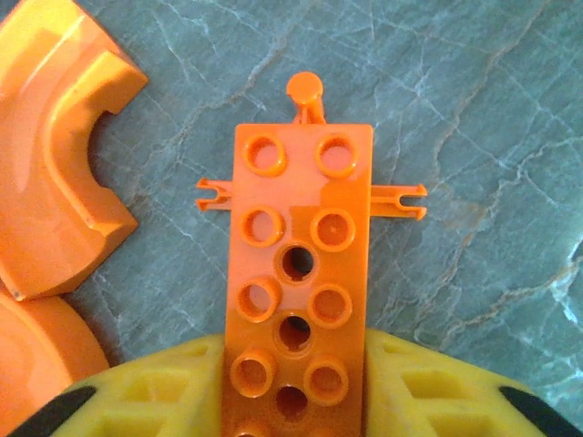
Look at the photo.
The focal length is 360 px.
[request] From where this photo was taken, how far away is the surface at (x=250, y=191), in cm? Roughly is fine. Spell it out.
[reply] Eight centimetres.
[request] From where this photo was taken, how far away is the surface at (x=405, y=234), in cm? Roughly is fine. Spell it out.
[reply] Nine centimetres.
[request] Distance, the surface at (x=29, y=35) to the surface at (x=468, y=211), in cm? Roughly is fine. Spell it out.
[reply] Thirteen centimetres.
